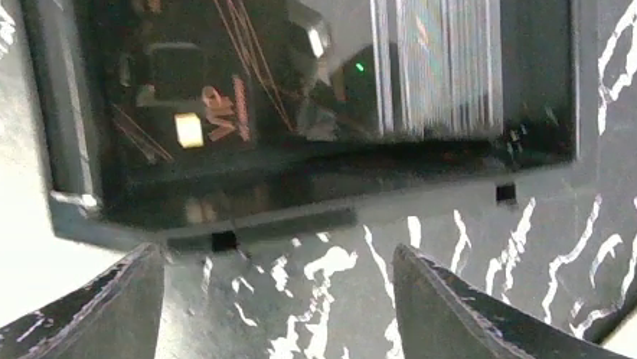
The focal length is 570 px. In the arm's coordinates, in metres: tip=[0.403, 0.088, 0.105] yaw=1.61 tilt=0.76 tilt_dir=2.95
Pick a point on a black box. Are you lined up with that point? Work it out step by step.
Black box: pixel (51, 52)
Spot straight below the gripper: (267, 244)
Error right in the image ≈ -0.064 m
Error up in the image ≈ 0.059 m
Image right, in the arm's axes = (cos(yaw), sin(yaw)) = (cos(1.61), sin(1.61)) = (-0.039, 0.999)
Image up, in the arm's axes = (-sin(yaw), cos(yaw)) = (-0.999, -0.039)
Move = error right * image right + error up * image up = -0.064 * (-0.039, 0.999) + 0.059 * (-0.999, -0.039) = (-0.056, -0.066) m
Target = tip + move = (0.403, 0.088) + (-0.056, -0.066) = (0.347, 0.022) m
Distance to move = sqrt((-0.056)^2 + (-0.066)^2) = 0.087 m
Lined up (within 0.02 m)? 0.087 >= 0.02, so no
